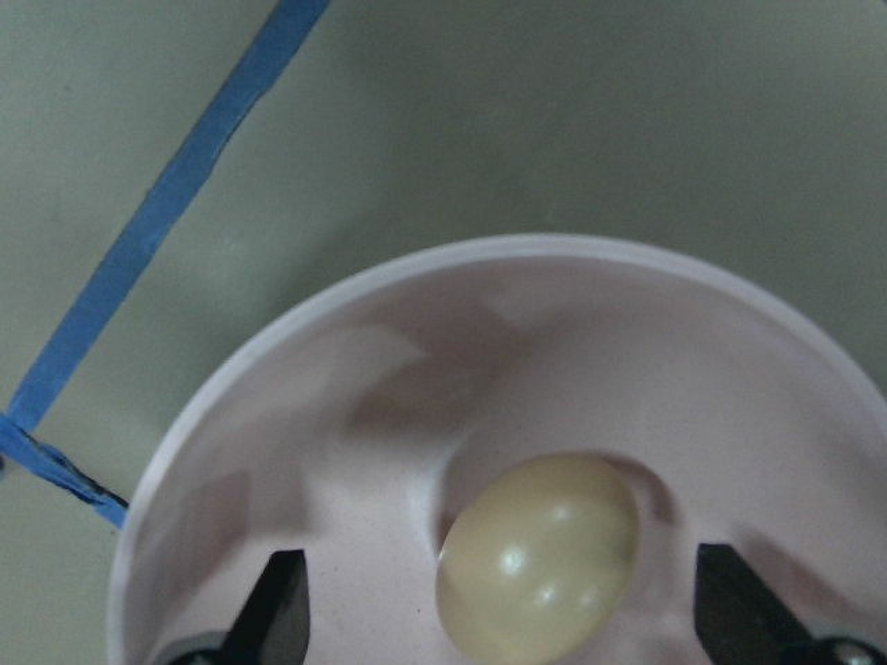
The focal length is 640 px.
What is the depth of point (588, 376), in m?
0.17
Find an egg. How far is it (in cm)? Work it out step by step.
Position in the image: (541, 553)
Edges: (440, 559), (635, 559)
Span in pixels = 635 - 440 = 195 px
True span ≈ 4.8 cm
Distance from the camera = focal length * true span / span in pixels = 640 * 4.8 / 195 = 15.8 cm
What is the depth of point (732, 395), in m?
0.14
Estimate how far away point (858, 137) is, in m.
0.17
